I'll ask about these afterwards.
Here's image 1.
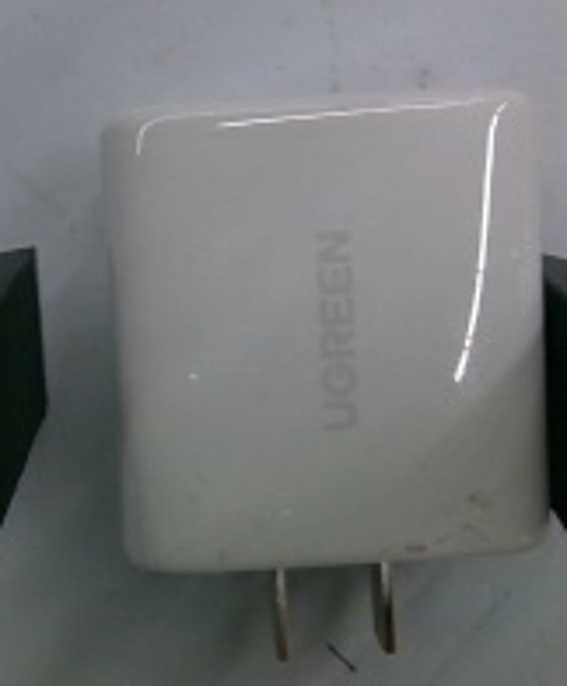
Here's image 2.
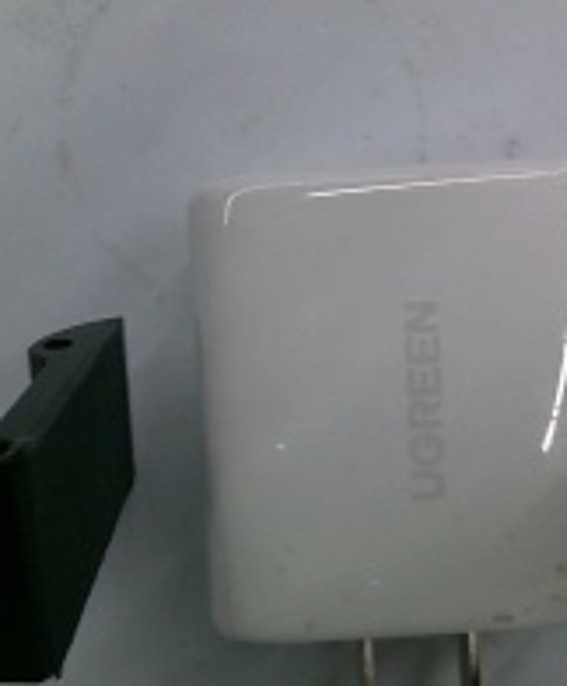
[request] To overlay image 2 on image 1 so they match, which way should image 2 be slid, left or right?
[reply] left
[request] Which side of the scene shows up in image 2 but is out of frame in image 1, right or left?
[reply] left
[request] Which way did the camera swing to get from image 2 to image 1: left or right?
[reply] right
